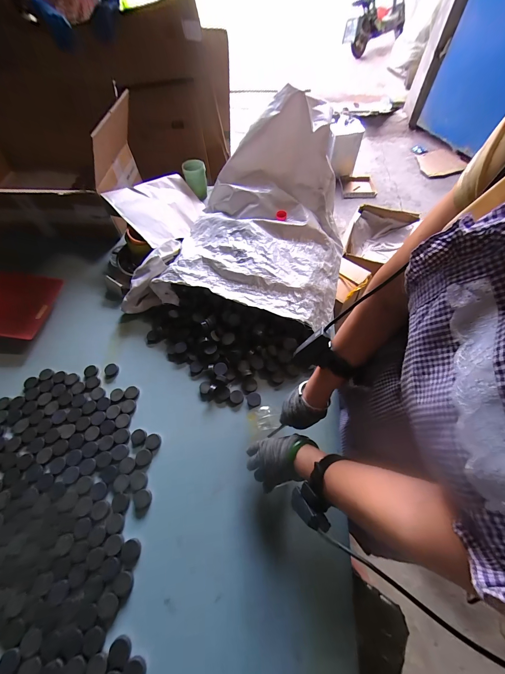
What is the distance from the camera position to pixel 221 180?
876 mm

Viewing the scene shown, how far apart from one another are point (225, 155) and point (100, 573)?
173.2 centimetres

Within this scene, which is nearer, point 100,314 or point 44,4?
point 100,314

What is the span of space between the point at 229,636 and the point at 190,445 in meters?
0.316

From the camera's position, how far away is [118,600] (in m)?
0.468

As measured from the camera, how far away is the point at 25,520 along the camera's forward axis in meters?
0.530

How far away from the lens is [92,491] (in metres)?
0.555

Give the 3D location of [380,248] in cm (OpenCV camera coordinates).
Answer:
(84.1, -58.1, 176.3)

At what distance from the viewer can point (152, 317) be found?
0.770m

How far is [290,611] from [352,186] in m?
2.519

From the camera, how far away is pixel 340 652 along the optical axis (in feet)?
1.408

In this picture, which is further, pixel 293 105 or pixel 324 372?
pixel 293 105

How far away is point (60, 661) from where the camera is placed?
1.418ft

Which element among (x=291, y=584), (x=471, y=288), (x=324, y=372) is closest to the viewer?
(x=471, y=288)

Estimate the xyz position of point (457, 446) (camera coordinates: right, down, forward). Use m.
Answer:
(0.145, 0.078, 0.189)

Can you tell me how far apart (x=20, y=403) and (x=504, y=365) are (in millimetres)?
894

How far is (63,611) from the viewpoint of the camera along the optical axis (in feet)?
1.518

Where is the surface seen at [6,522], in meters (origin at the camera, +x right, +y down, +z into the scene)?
(-0.485, 0.365, 0.529)

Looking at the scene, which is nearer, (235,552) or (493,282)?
(493,282)

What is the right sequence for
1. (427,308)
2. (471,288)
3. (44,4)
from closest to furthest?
(471,288)
(427,308)
(44,4)

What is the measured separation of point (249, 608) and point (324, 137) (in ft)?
3.669

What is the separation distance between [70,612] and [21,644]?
0.083 m

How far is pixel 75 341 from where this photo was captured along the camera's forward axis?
29.97 inches
